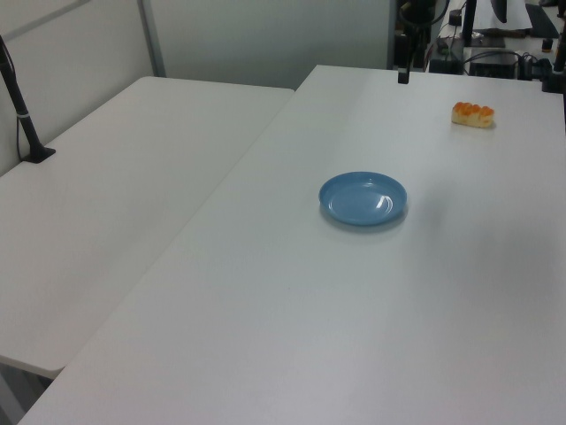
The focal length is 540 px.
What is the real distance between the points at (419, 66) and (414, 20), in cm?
14.6
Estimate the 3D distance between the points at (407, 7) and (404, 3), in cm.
0.8
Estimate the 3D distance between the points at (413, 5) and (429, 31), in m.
0.126
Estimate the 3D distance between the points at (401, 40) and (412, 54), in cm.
4.6
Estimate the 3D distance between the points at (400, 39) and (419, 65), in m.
0.144
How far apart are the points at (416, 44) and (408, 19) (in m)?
0.052
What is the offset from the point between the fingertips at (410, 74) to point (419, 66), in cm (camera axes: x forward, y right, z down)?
2.7, 2.6, -2.4
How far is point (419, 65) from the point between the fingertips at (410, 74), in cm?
4.5
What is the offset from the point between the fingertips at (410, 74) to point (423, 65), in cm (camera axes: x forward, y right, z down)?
2.1, 3.2, -2.6
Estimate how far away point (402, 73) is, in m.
1.086
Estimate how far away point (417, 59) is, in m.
1.159
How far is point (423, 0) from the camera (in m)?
1.021
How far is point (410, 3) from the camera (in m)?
1.038
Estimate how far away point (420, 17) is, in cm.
103.3
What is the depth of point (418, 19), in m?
1.035
